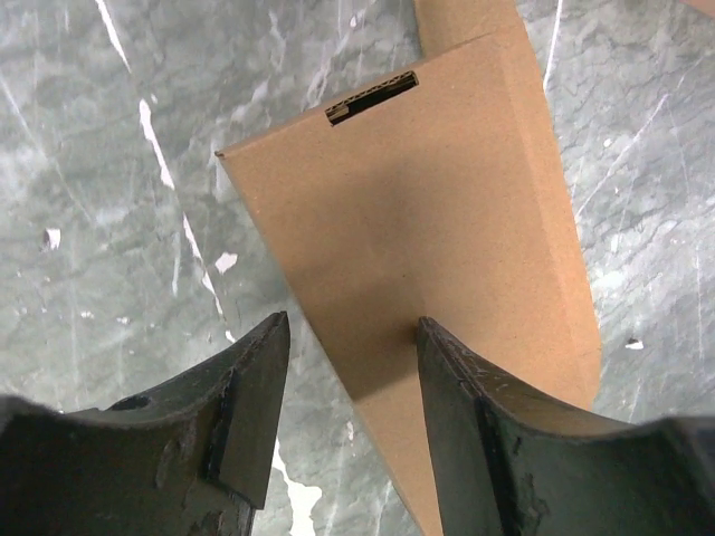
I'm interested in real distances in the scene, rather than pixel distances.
Query: I'm wondering how far the spot at <323, 170> is from the spot at <701, 399>.
Result: ~34.9 centimeters
Query: Could you estimate how far the spot at <406, 419> is from the camera?
Result: ~15.6 centimeters
Query: farther from camera: the spot at <616, 307> than the spot at <158, 139>? Reply YES or NO.
Result: YES
